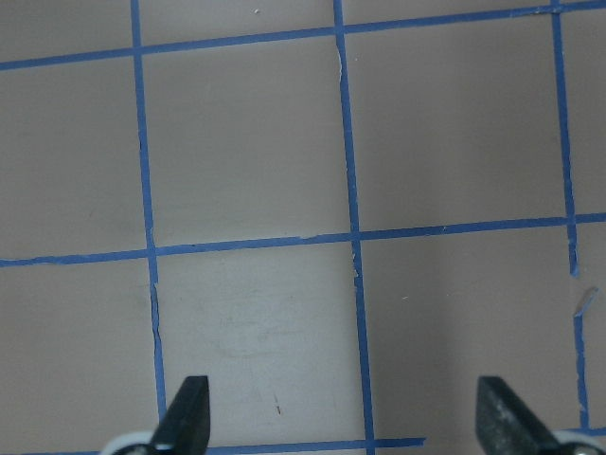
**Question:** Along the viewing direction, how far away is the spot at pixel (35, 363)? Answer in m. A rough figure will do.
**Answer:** 0.53 metres

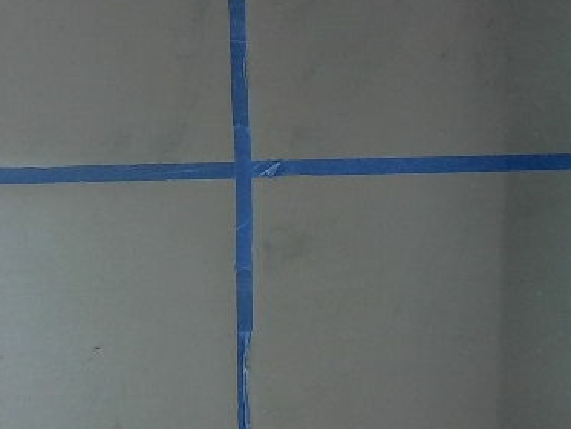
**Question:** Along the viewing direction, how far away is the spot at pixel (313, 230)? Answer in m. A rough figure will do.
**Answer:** 0.44 metres

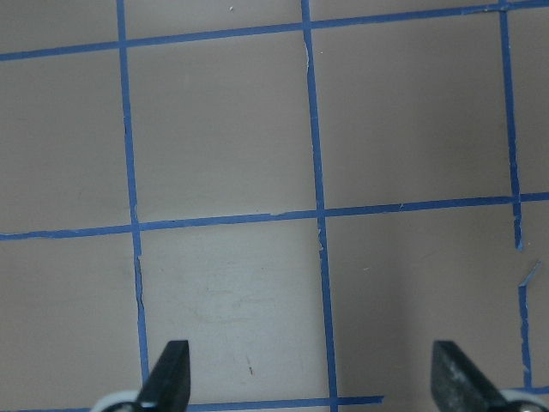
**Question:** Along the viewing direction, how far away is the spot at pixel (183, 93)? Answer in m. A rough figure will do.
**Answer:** 0.51 metres

